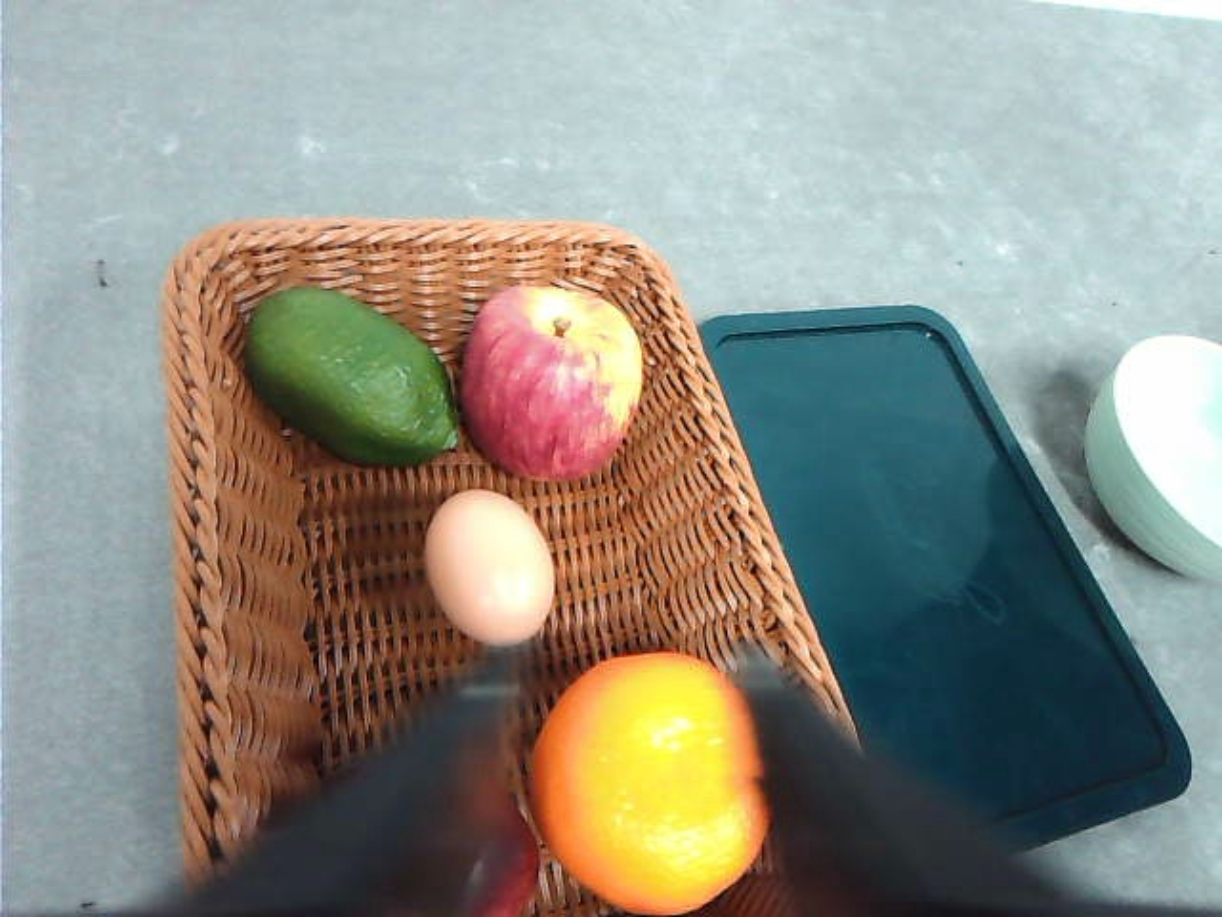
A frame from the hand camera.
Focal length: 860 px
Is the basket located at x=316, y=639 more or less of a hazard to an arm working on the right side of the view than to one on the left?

less

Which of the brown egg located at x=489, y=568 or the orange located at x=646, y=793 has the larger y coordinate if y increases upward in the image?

the brown egg

